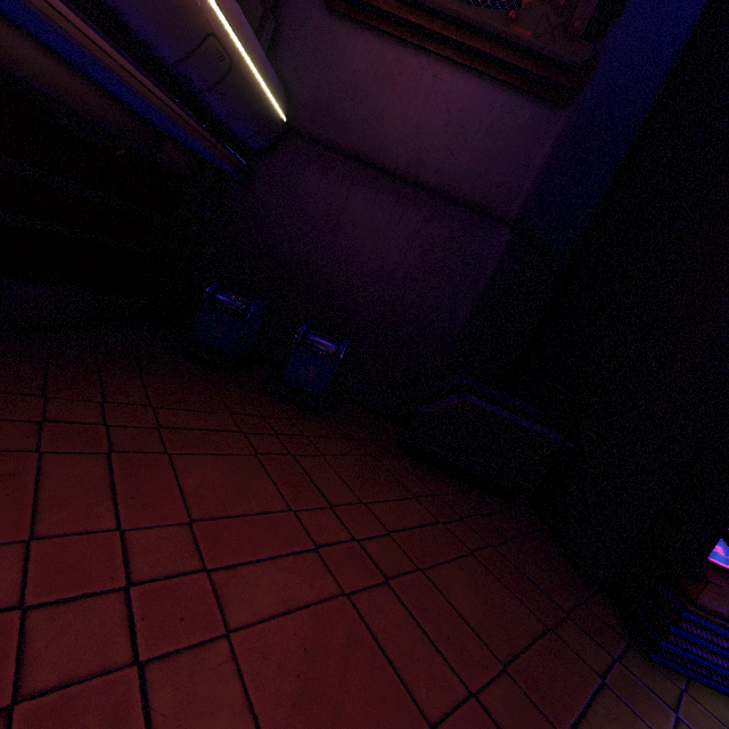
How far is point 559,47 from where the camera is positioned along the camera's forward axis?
16.5 ft

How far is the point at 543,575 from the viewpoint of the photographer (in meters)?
4.00

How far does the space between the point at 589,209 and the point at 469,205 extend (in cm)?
340

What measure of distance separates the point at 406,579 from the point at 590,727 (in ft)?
4.81

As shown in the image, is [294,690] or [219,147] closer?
[294,690]

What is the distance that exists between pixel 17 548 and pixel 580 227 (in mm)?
9751

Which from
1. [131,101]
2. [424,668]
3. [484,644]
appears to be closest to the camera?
[424,668]

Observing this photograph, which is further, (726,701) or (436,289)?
(436,289)

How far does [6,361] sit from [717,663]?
7294mm

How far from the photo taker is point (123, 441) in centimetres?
321

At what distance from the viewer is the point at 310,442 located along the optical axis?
15.4ft

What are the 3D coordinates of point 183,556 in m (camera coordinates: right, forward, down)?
(-1.18, 2.39, 1.26)

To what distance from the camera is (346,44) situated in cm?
613

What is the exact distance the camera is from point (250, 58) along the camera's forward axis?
4.86 metres

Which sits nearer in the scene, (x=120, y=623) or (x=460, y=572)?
(x=120, y=623)

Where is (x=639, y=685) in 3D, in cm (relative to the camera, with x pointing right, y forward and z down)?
(228, 302, 266)

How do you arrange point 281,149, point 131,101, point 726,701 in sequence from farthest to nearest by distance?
1. point 281,149
2. point 131,101
3. point 726,701

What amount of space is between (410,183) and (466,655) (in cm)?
650

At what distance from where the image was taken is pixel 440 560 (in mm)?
3482

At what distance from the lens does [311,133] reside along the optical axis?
643cm

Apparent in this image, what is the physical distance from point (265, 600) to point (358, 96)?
7261 millimetres

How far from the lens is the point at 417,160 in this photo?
6301mm

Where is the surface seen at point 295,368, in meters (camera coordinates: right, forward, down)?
(-1.13, 5.96, 0.07)
